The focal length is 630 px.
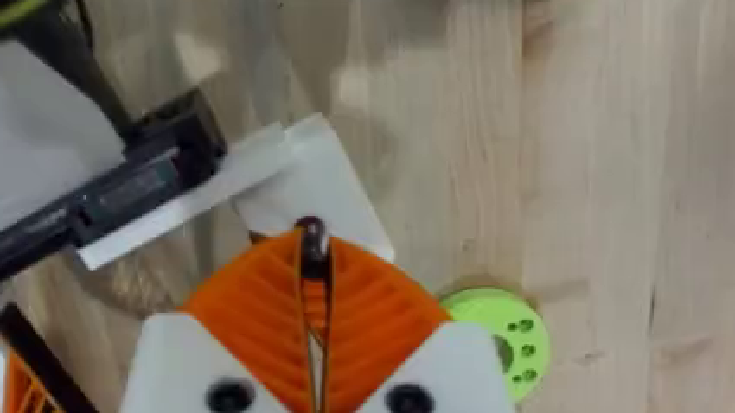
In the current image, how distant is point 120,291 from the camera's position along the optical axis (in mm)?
380

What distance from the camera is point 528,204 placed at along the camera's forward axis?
409mm

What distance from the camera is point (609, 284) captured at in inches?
17.13

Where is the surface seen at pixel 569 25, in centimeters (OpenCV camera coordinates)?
(11.4, -10.3, 37.9)

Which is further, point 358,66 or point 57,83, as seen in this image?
point 358,66

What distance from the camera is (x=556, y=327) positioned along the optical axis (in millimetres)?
439

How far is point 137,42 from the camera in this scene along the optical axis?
1.115ft

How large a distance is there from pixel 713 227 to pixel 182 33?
0.355 meters

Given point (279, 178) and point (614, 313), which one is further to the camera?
point (614, 313)

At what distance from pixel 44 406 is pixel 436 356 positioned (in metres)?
0.165

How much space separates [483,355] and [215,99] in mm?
269

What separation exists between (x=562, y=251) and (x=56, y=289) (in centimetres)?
32.2

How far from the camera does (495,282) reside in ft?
1.380

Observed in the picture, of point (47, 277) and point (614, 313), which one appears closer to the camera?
point (47, 277)

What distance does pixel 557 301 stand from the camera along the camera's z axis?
0.433 meters

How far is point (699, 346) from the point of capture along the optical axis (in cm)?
46.3

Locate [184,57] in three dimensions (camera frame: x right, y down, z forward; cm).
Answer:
(-10.2, -8.3, 34.7)

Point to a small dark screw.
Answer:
[308,244]
